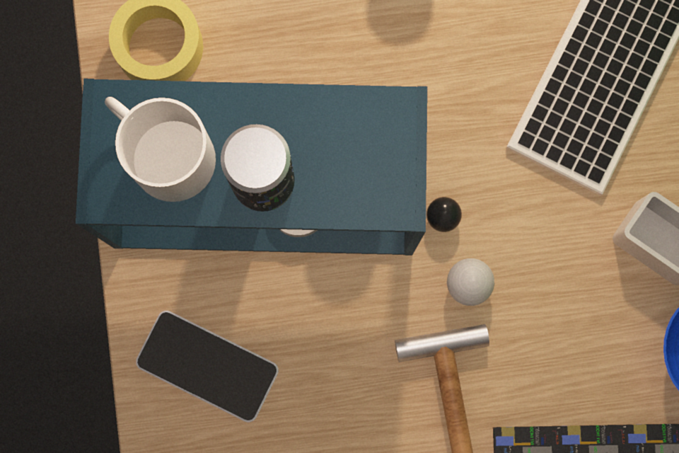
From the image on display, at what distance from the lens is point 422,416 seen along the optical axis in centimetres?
138.3

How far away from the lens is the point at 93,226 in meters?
1.236

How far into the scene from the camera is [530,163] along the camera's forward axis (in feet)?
4.683

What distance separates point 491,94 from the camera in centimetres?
144.0

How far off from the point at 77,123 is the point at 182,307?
0.949m

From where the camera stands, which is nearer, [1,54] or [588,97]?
[588,97]

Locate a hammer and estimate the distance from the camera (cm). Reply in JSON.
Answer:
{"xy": [448, 373], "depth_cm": 136.5}

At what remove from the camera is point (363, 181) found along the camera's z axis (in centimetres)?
120.8

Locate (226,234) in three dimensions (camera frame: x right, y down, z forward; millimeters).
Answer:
(-137, 10, 1403)

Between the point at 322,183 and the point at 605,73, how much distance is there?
434mm

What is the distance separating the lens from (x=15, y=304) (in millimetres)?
2193

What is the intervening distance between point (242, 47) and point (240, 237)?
0.795 feet

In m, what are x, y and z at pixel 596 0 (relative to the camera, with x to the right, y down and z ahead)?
(0.322, -0.283, 1.443)

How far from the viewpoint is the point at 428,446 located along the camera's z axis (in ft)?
4.521

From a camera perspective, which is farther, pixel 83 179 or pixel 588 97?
pixel 588 97

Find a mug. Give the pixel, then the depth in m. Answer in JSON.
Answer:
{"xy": [164, 148], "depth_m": 1.209}

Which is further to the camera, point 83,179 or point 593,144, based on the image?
point 593,144

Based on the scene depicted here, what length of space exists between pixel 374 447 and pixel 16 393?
1025 millimetres

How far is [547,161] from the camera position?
1.413 metres
